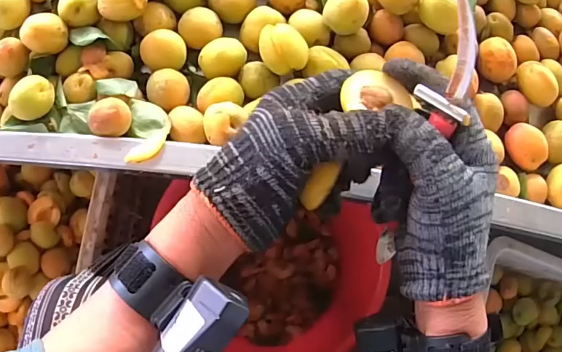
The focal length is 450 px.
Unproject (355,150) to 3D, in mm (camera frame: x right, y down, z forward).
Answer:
(43, -15, 258)

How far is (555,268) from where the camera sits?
0.573 meters

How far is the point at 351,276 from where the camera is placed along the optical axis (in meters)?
0.650

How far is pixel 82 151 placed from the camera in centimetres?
34.5

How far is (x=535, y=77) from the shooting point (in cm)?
41.3

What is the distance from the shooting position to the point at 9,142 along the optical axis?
1.121 feet

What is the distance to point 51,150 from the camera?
1.120ft

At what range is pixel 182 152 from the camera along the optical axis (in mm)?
356

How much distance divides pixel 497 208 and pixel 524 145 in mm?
86

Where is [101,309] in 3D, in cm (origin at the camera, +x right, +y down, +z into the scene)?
(-11.3, 8.5, 26.0)

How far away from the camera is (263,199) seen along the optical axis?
25.8 centimetres

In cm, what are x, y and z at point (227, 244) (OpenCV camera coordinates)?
(-3.3, 4.2, 26.8)

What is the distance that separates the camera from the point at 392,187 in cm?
29.4
